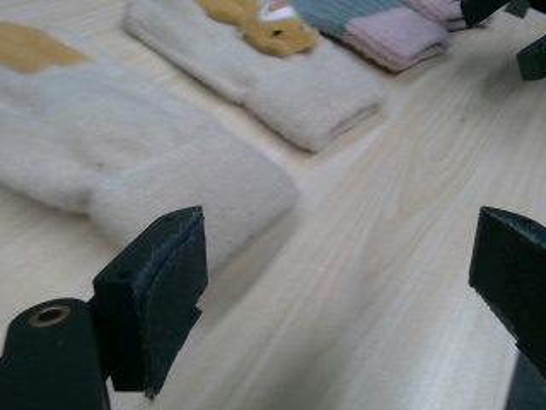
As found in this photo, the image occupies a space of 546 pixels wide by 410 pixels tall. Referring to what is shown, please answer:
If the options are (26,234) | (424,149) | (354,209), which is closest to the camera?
(26,234)

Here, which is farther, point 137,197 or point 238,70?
point 238,70

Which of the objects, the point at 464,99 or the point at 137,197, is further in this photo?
the point at 464,99

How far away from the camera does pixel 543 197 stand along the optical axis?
19.7 cm

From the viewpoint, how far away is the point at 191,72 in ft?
0.736

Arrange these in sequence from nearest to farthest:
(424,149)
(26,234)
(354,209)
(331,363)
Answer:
(331,363) < (26,234) < (354,209) < (424,149)

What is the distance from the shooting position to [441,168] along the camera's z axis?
0.663ft

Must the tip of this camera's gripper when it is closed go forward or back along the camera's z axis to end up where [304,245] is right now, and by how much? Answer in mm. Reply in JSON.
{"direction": "forward", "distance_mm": 51}

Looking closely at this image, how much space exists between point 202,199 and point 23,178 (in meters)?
0.066

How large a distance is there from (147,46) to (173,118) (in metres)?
0.090

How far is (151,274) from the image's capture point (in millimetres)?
70

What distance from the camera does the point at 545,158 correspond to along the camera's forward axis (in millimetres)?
218

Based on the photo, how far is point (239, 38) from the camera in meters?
0.236

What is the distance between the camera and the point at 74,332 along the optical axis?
6.1 cm

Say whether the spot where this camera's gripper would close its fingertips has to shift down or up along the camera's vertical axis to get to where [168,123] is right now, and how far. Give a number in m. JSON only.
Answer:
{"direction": "up", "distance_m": 0.045}

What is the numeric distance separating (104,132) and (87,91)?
0.102 ft

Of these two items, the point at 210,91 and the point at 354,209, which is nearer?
the point at 354,209

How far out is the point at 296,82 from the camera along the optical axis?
20.8 centimetres

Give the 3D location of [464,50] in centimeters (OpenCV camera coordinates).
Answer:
(15.8, -12.7, 29.0)

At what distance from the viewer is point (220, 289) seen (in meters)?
0.148

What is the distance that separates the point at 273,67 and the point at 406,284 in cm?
14.2

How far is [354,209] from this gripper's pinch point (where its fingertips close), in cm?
6.9

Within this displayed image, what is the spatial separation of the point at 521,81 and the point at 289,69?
194 millimetres

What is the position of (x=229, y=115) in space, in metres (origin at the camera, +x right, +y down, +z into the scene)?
(-0.024, -0.050, 0.210)

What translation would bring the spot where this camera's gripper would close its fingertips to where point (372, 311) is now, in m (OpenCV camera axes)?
(0.020, 0.036, 0.035)

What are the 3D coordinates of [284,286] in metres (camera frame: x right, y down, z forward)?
(0.005, 0.033, 0.151)

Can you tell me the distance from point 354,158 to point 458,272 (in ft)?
0.259
